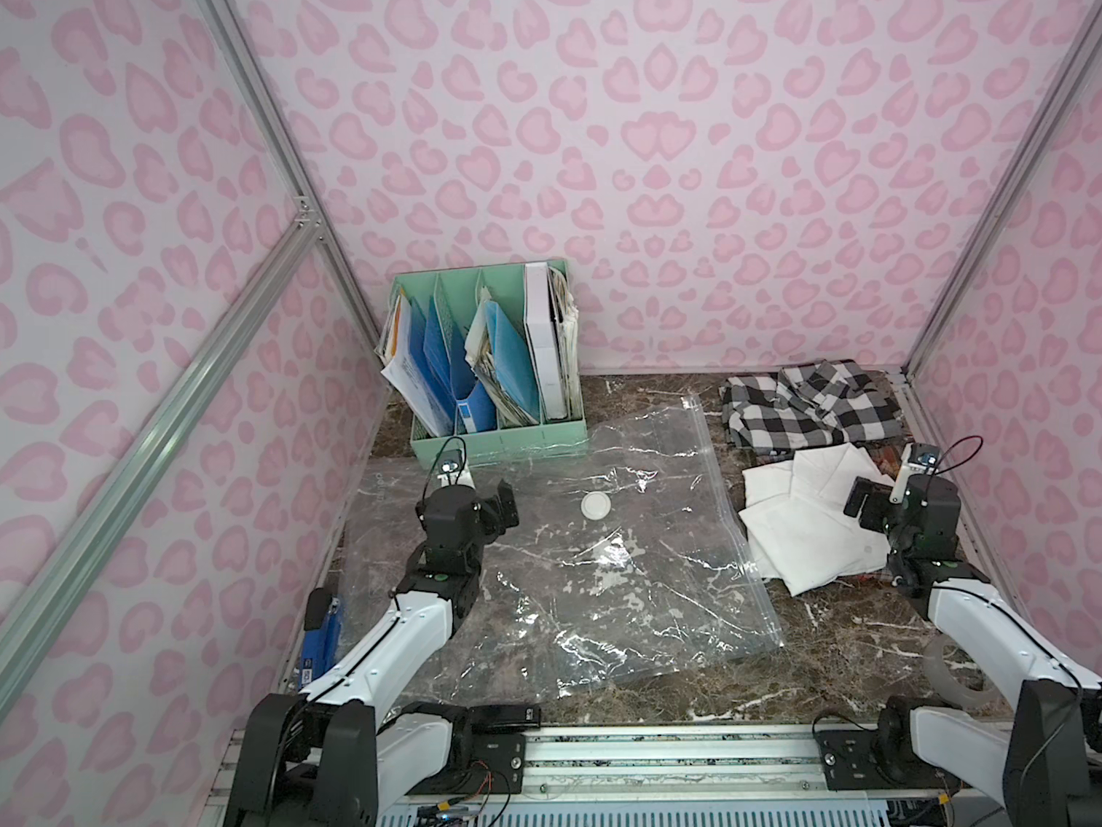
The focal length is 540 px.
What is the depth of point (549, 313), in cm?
96.5
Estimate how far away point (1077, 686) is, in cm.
44.1
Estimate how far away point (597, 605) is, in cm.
89.8
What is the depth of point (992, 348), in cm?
102.1
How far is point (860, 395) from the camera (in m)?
1.133
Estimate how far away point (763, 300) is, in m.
1.140
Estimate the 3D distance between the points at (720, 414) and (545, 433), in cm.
37.4
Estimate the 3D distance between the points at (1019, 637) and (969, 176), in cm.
78.4
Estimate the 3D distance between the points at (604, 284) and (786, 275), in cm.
36.4
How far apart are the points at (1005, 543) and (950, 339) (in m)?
0.423
